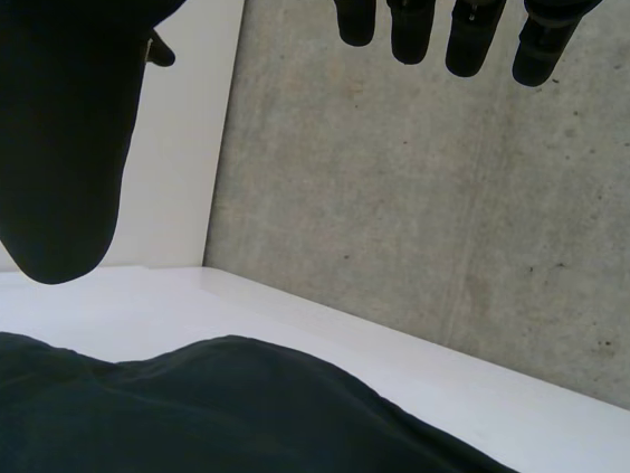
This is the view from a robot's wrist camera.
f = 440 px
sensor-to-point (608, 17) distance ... 58.3 centimetres
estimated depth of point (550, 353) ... 61.9 centimetres
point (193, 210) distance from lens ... 95.9 centimetres
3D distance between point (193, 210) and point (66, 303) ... 40.6 centimetres
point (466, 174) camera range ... 69.0 centimetres
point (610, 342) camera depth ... 57.9 centimetres
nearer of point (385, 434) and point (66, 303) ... Point (385, 434)
